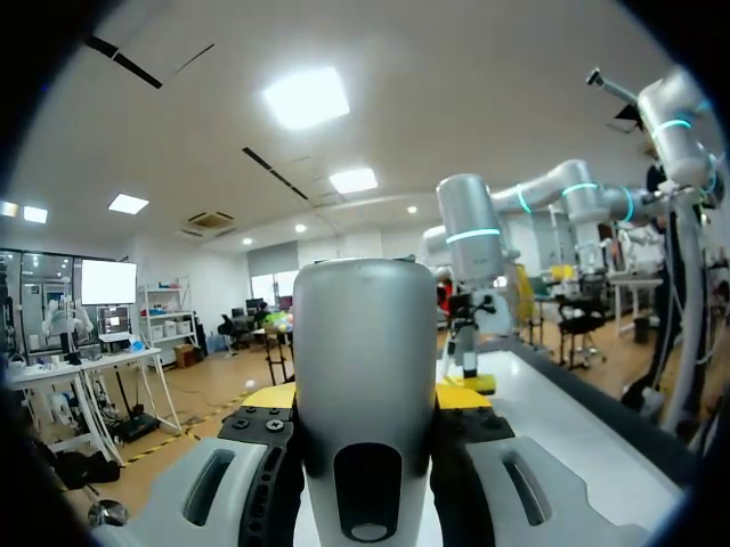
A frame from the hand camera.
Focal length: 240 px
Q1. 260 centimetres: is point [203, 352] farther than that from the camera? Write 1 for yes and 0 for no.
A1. 1

